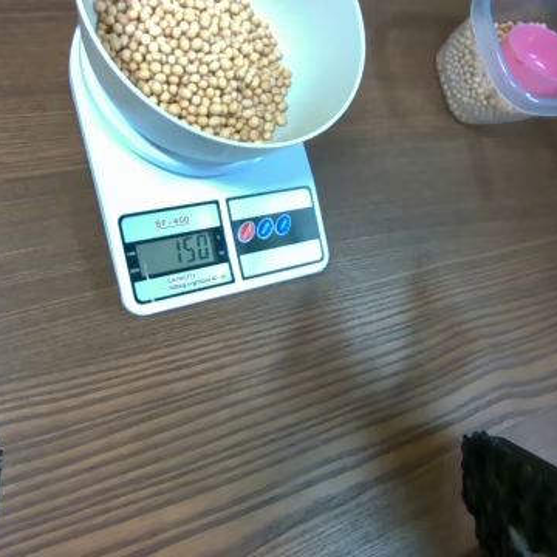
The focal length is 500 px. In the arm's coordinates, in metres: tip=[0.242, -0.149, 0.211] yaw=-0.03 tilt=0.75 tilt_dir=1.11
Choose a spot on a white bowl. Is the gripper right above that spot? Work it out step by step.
White bowl: pixel (319, 28)
Going straight down, the gripper lands at: (102, 409)
Offset right in the image ≈ 0.108 m
Offset up in the image ≈ 0.237 m
Image right, in the arm's axes = (cos(yaw), sin(yaw)) = (cos(-0.03), sin(-0.03)) = (1.000, -0.030)
Image up, in the arm's axes = (-sin(yaw), cos(yaw)) = (0.030, 1.000)
Move = offset right * image right + offset up * image up = 0.108 * (1.000, -0.030) + 0.237 * (0.030, 1.000) = (0.115, 0.234) m
Target = tip + move = (0.242, -0.149) + (0.115, 0.234) = (0.357, 0.085) m
Distance to move = sqrt(0.115^2 + 0.234^2) = 0.261 m
Lined up (within 0.02 m)? 0.261 >= 0.02, so no
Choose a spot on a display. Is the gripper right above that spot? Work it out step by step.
Display: pixel (184, 252)
Going straight down, the gripper lands at: (102, 409)
Offset right in the image ≈ 0.042 m
Offset up in the image ≈ 0.096 m
Image right, in the arm's axes = (cos(yaw), sin(yaw)) = (cos(-0.03), sin(-0.03)) = (1.000, -0.030)
Image up, in the arm's axes = (-sin(yaw), cos(yaw)) = (0.030, 1.000)
Move = offset right * image right + offset up * image up = 0.042 * (1.000, -0.030) + 0.096 * (0.030, 1.000) = (0.045, 0.095) m
Target = tip + move = (0.242, -0.149) + (0.045, 0.095) = (0.287, -0.054) m
Distance to move = sqrt(0.045^2 + 0.095^2) = 0.105 m
Lined up (within 0.02 m)? 0.105 >= 0.02, so no
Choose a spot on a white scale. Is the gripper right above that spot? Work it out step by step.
White scale: pixel (212, 226)
Going straight down, the gripper lands at: (102, 409)
Offset right in the image ≈ 0.059 m
Offset up in the image ≈ 0.116 m
Image right, in the arm's axes = (cos(yaw), sin(yaw)) = (cos(-0.03), sin(-0.03)) = (1.000, -0.030)
Image up, in the arm's axes = (-sin(yaw), cos(yaw)) = (0.030, 1.000)
Move = offset right * image right + offset up * image up = 0.059 * (1.000, -0.030) + 0.116 * (0.030, 1.000) = (0.062, 0.114) m
Target = tip + move = (0.242, -0.149) + (0.062, 0.114) = (0.304, -0.035) m
Distance to move = sqrt(0.062^2 + 0.114^2) = 0.130 m
Lined up (within 0.02 m)? 0.130 >= 0.02, so no
